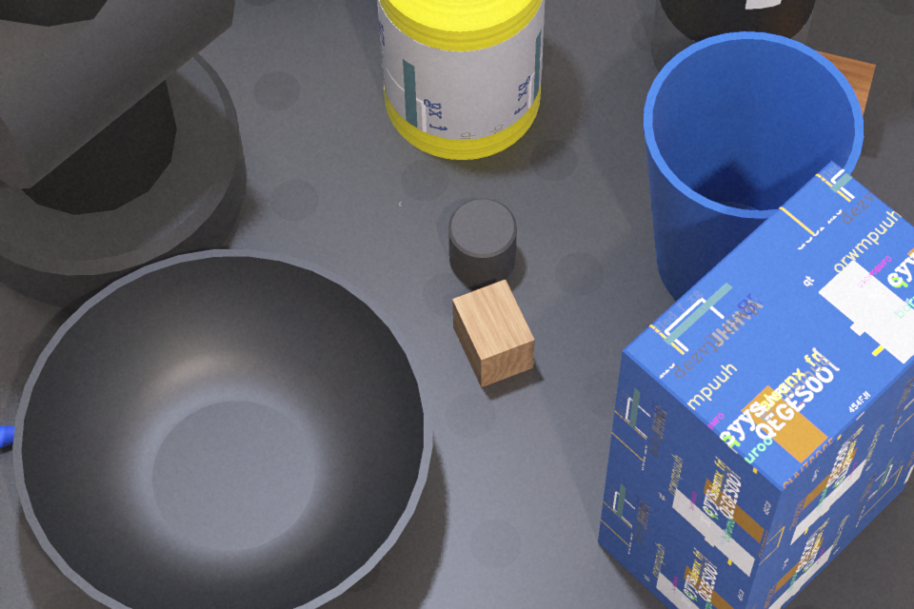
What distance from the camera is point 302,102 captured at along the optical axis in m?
0.87

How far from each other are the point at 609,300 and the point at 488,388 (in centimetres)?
5.8

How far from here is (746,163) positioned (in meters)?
0.82

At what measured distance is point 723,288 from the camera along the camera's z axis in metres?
0.66

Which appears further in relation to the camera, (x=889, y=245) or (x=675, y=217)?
(x=675, y=217)

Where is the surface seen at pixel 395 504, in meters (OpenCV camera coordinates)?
(-0.021, 0.069, 0.765)

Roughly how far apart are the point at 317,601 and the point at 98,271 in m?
0.15

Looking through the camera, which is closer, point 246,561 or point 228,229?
point 246,561

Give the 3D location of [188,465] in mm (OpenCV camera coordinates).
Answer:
(-96, 58, 797)

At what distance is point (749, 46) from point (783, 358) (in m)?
0.16

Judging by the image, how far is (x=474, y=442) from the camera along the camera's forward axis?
0.81 m

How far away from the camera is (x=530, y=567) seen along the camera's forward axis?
783 mm

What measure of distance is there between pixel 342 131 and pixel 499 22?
10.7 cm

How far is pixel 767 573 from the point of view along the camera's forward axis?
27.64 inches

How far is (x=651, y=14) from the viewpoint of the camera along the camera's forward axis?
890 mm

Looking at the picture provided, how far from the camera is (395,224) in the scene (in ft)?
2.78

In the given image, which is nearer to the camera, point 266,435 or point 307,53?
point 266,435
